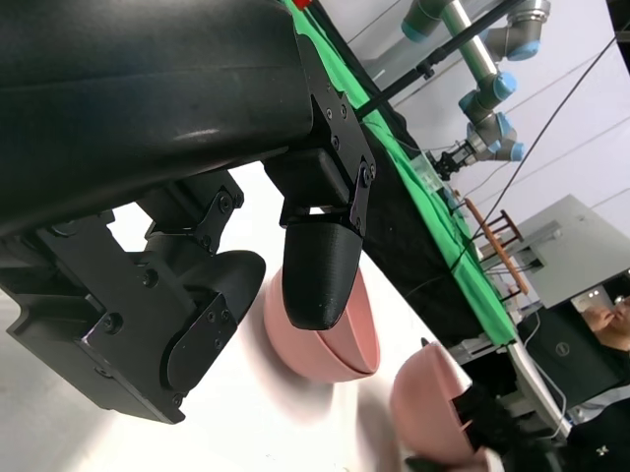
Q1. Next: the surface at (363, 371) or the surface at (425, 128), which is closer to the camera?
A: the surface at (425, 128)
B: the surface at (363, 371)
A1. B

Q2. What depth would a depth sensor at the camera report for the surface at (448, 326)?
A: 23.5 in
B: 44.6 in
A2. B

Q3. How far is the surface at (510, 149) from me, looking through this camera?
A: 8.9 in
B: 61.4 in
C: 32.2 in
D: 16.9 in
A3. B

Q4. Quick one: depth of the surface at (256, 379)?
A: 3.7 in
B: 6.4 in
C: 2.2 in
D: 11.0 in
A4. D

